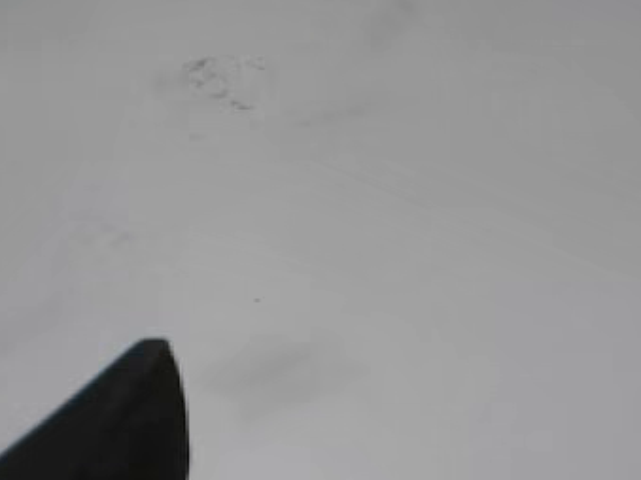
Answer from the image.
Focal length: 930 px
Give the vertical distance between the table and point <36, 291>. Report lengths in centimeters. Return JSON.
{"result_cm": 0.0}
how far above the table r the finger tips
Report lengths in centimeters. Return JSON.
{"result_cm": 22.2}
